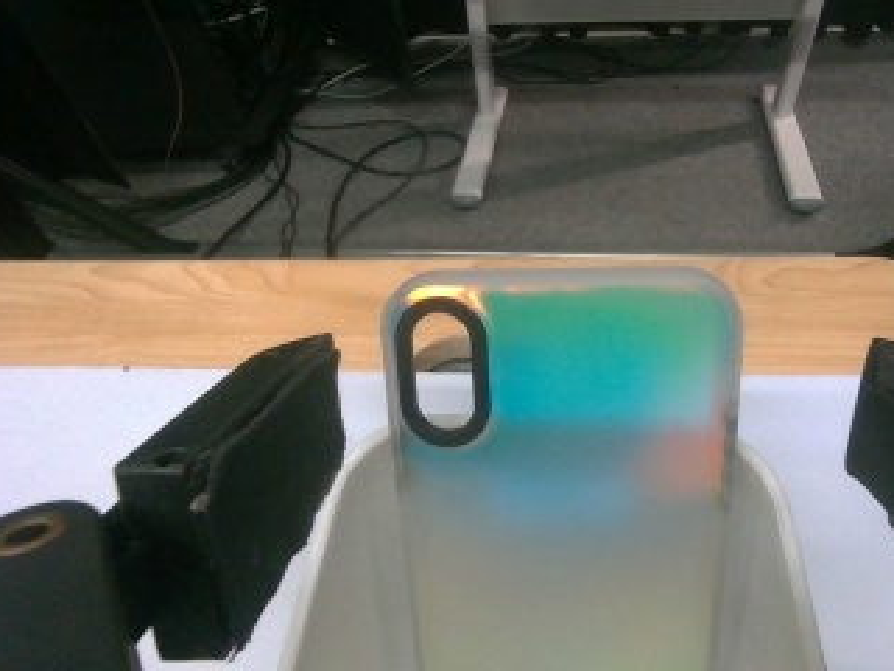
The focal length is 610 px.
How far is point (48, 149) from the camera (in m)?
1.234
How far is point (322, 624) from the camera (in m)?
0.119
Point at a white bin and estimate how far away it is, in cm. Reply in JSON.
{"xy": [350, 636], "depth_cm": 13.1}
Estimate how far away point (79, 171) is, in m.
1.286
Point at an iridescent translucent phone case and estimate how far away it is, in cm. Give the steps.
Location: (565, 493)
Edge pixels: (400, 469), (724, 469)
Size in the image = 724 − 400 = 324 px
Physical size ≈ 7.2 cm
Distance = focal length × physical size / size in the image = 610 × 7.2 / 324 = 13.6 cm
